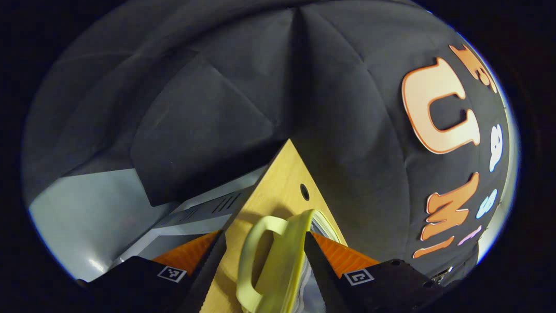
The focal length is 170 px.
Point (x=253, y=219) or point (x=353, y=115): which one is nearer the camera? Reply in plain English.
Point (x=253, y=219) is closest.
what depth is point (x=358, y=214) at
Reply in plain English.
21.5 inches.
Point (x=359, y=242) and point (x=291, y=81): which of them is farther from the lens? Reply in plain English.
point (x=359, y=242)
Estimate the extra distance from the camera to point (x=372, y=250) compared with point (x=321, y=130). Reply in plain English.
3.2 inches.
